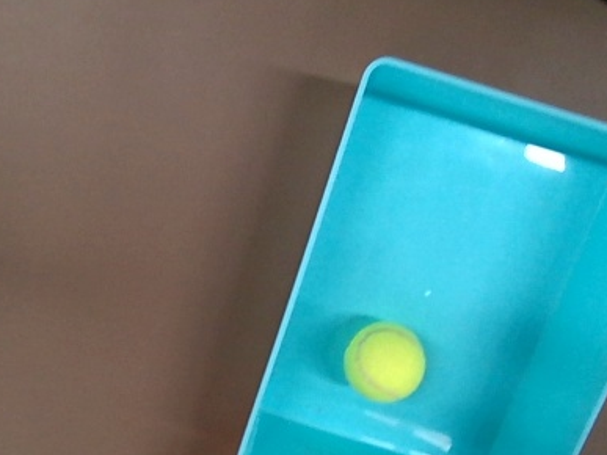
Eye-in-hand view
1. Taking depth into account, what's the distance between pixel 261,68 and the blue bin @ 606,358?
34.4 cm.
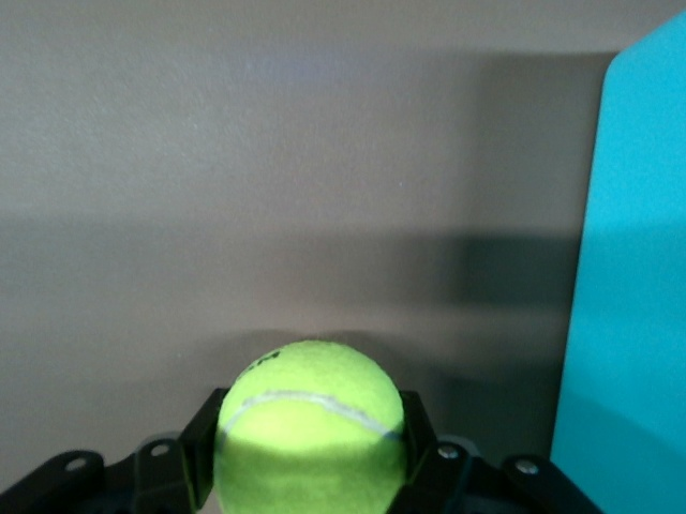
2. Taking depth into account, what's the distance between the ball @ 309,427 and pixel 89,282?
10.5 cm.
